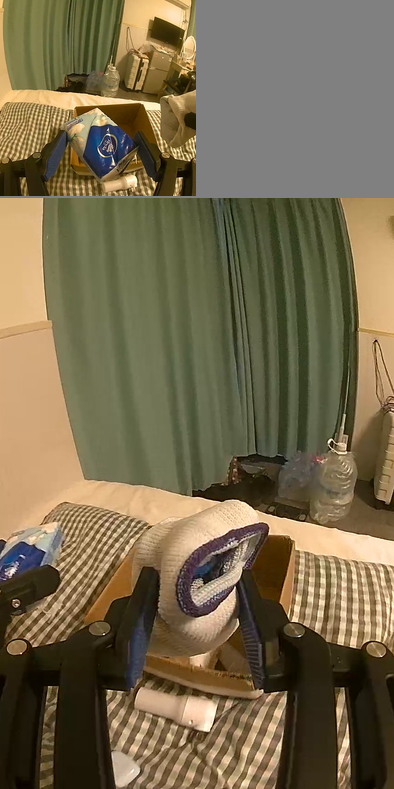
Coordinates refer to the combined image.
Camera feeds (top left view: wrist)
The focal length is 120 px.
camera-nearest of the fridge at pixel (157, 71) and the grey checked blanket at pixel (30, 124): grey checked blanket
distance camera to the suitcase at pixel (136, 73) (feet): 6.3
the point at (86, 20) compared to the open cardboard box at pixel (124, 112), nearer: open cardboard box at pixel (124, 112)
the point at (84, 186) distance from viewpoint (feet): 0.8
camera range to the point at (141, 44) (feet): 6.6
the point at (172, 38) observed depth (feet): 5.8
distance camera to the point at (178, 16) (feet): 5.0
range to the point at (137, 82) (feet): 6.6
